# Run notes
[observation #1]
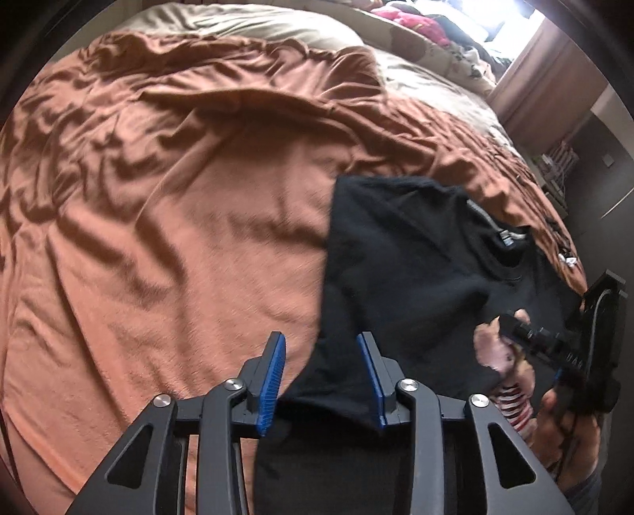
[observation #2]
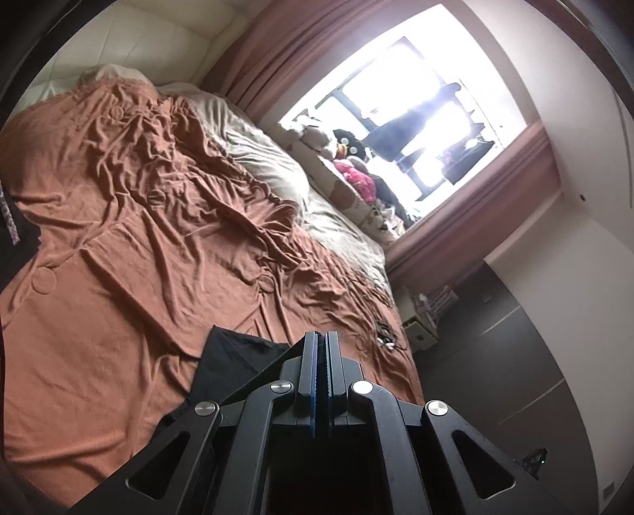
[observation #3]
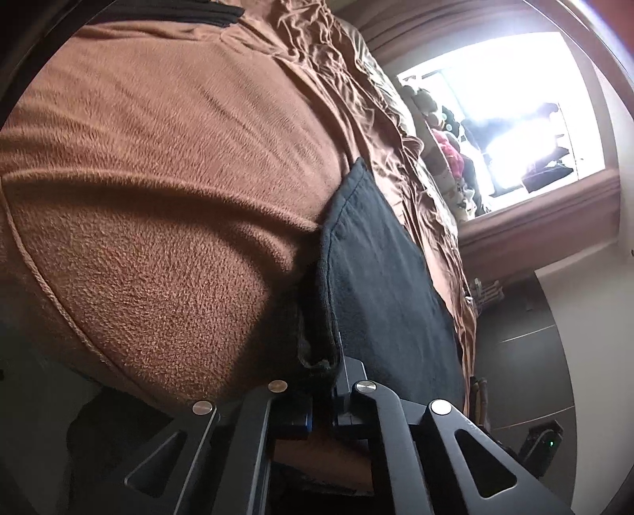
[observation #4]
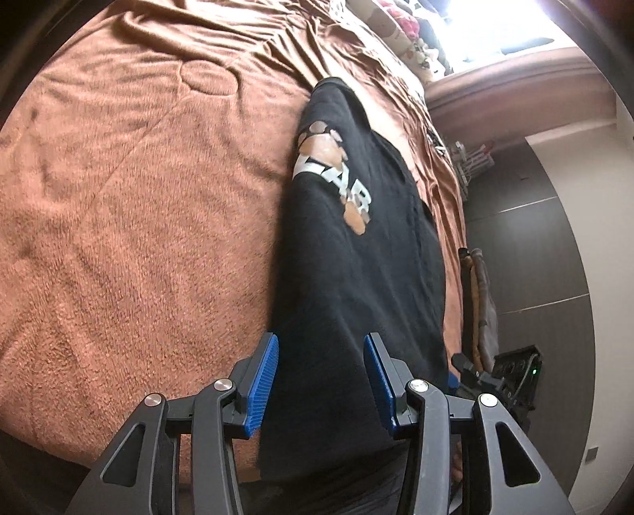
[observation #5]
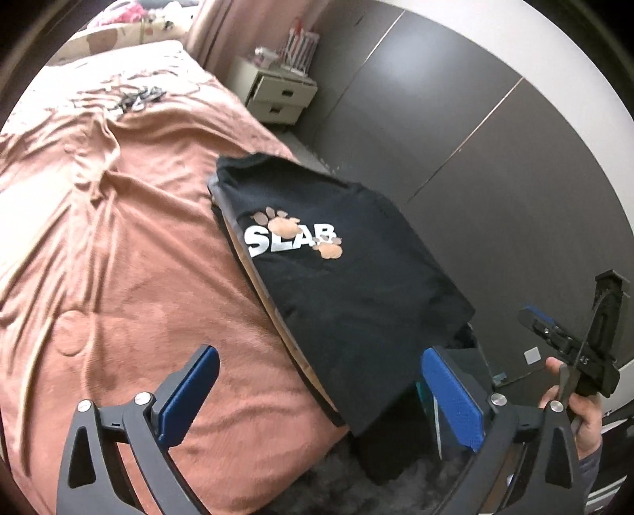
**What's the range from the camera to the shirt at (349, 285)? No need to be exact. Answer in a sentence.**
Measured from the camera, the shirt at (349, 285) is 26 cm away.

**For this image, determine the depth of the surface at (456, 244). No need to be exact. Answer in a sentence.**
By my estimate, the surface at (456, 244) is 104 cm from the camera.

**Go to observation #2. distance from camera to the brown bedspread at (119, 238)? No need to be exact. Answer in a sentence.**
The distance between the lens and the brown bedspread at (119, 238) is 37 cm.

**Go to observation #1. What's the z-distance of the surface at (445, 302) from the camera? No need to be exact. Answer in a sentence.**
The range from the camera to the surface at (445, 302) is 22 cm.

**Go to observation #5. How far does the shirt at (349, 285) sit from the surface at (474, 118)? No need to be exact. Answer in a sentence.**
The direct distance between the surface at (474, 118) and the shirt at (349, 285) works out to 107 cm.

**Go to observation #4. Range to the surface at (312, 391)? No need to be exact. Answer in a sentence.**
The estimated depth of the surface at (312, 391) from the camera is 13 cm.

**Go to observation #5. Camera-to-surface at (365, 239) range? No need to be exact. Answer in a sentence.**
The z-distance from the camera to the surface at (365, 239) is 32 cm.

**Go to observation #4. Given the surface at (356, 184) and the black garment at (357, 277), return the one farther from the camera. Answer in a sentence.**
In terms of distance to the camera, between the surface at (356, 184) and the black garment at (357, 277) the larger belongs to the surface at (356, 184).

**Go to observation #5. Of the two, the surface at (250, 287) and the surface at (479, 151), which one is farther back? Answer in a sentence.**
Depth comparison of the surface at (250, 287) and the surface at (479, 151): the farther is the surface at (479, 151).

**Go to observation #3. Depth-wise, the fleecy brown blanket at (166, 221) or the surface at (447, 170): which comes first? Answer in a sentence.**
Out of the fleecy brown blanket at (166, 221) and the surface at (447, 170), closest to the camera is the fleecy brown blanket at (166, 221).

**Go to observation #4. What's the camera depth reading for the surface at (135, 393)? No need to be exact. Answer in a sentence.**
The estimated depth of the surface at (135, 393) from the camera is 7 cm.

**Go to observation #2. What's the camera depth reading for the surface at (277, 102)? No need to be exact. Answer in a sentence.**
Along the camera's viewing axis, the surface at (277, 102) is 130 cm out.

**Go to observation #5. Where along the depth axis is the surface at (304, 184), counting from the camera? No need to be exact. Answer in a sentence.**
The z-distance from the camera to the surface at (304, 184) is 34 cm.

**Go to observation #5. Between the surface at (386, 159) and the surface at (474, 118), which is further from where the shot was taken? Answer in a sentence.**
Given the surface at (474, 118) and the surface at (386, 159), the farther one from the lens is the surface at (386, 159).

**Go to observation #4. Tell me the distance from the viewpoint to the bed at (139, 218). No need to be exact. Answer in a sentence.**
The bed at (139, 218) is at a depth of 9 cm.

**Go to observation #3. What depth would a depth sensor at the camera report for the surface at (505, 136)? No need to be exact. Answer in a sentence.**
Measured from the camera, the surface at (505, 136) is 140 cm away.

